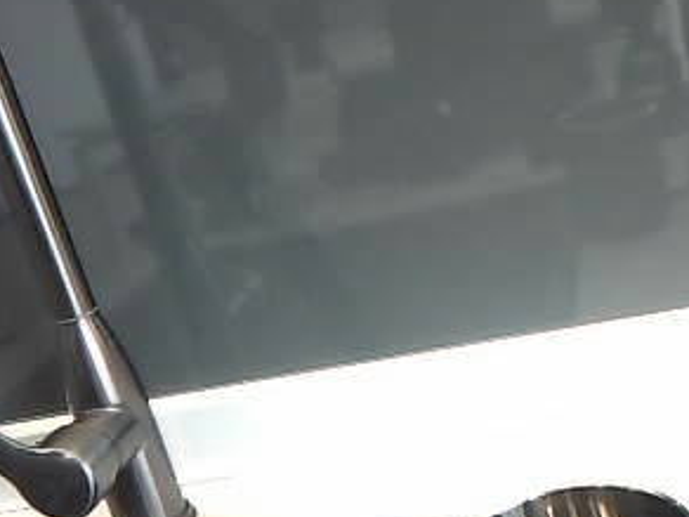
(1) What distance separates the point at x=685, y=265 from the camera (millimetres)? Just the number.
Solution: 620
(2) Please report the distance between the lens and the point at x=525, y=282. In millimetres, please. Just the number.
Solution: 648
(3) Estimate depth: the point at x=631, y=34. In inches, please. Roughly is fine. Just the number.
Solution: 23
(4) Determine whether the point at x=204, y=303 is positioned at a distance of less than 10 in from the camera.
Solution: no
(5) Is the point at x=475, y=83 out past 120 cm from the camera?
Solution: no
